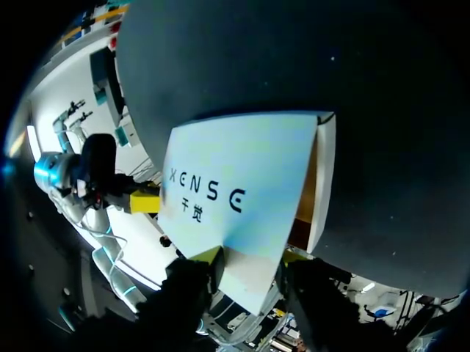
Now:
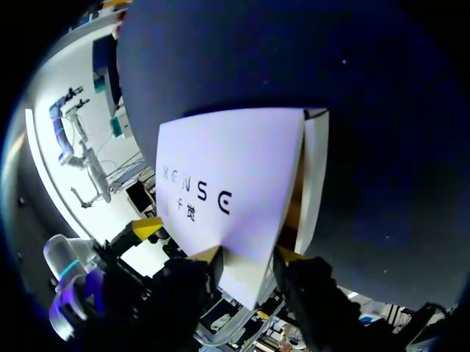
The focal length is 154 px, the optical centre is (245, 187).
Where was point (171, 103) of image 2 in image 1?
[178, 108]
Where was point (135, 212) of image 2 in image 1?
[146, 217]
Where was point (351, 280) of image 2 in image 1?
[363, 271]
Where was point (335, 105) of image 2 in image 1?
[337, 104]
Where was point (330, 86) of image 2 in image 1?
[331, 86]
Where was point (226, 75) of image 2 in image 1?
[232, 80]
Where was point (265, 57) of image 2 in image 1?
[268, 61]
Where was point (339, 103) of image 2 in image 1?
[341, 102]
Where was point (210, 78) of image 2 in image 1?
[216, 84]
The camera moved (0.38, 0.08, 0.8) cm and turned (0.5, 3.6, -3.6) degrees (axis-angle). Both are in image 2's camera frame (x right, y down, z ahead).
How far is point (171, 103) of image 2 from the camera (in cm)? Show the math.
Same point in image 1: (178, 108)
Lens distortion: too large to triangulate
Estimated depth ≈ 19.9 cm
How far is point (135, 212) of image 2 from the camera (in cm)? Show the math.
Same point in image 1: (146, 217)
Lens distortion: too large to triangulate
Estimated depth ≈ 258.3 cm
